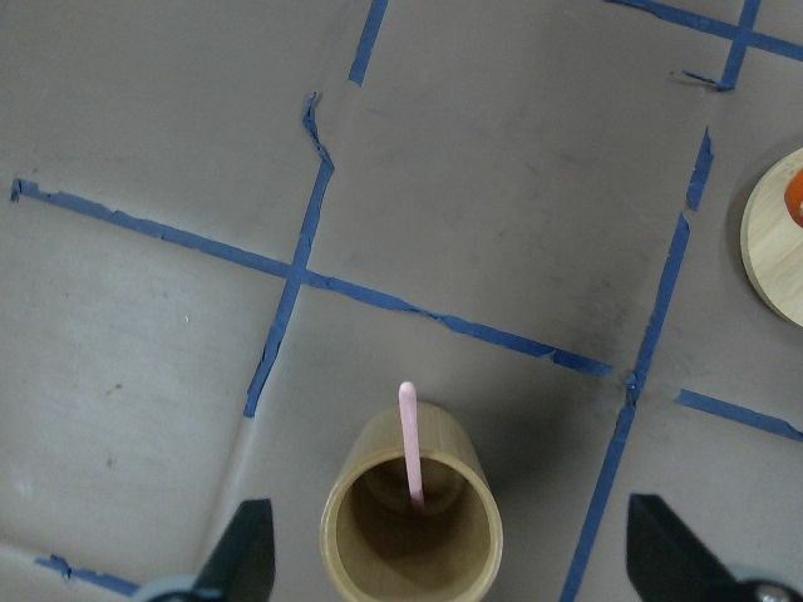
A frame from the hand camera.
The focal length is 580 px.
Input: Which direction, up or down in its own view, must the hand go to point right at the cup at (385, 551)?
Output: down
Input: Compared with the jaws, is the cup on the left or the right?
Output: left
